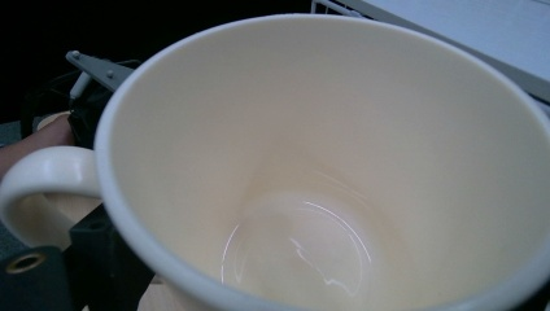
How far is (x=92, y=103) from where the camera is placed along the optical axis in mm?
277

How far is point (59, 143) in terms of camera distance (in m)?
0.287

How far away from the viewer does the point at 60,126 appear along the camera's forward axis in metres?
0.284

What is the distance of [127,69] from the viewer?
285mm

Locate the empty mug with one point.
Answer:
(324, 170)
